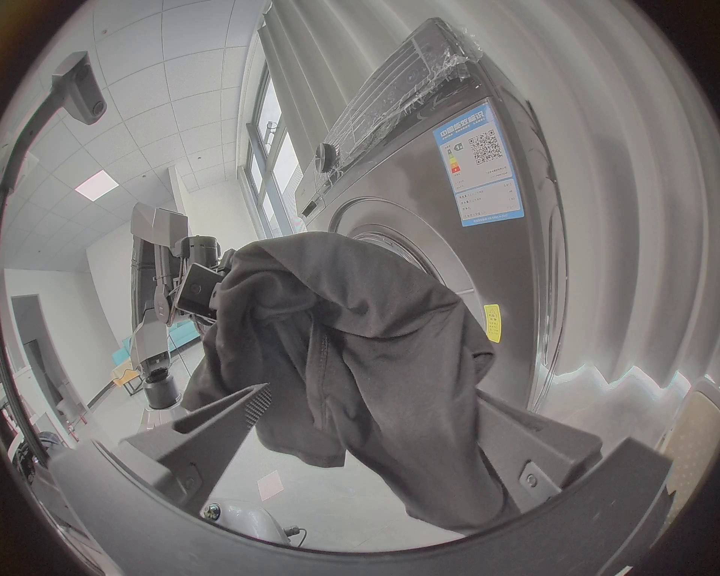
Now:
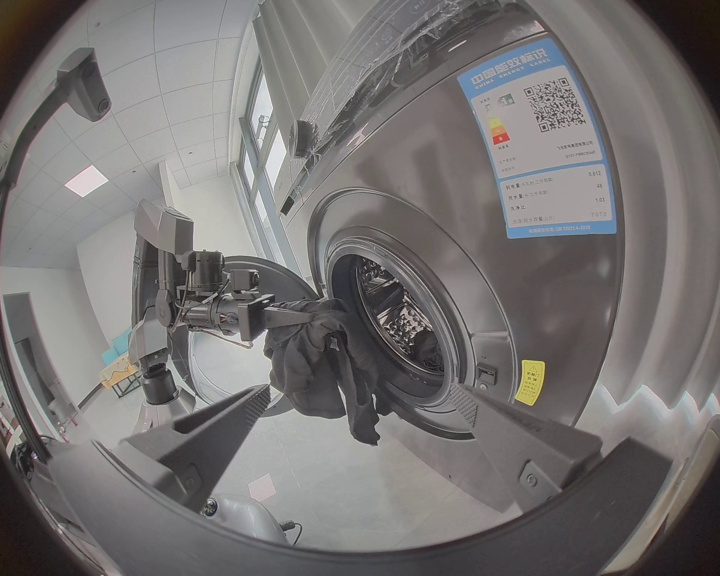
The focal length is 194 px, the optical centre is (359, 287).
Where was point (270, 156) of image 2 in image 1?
[278, 161]
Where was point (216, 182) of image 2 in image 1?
[224, 185]
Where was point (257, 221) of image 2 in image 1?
[265, 222]
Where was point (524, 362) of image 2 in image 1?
[485, 307]
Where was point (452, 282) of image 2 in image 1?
[435, 259]
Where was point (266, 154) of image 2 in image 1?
[274, 159]
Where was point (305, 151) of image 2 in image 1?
[329, 168]
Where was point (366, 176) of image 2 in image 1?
[377, 189]
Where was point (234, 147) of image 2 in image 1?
[242, 152]
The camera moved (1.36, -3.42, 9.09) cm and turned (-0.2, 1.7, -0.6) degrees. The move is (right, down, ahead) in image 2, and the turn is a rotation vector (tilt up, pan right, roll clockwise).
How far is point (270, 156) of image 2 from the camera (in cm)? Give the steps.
In image 1: (278, 161)
Lens distortion: too large to triangulate
Estimated depth ≈ 202.2 cm
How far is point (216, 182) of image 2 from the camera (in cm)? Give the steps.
In image 1: (224, 185)
Lens distortion: too large to triangulate
Estimated depth ≈ 292.3 cm
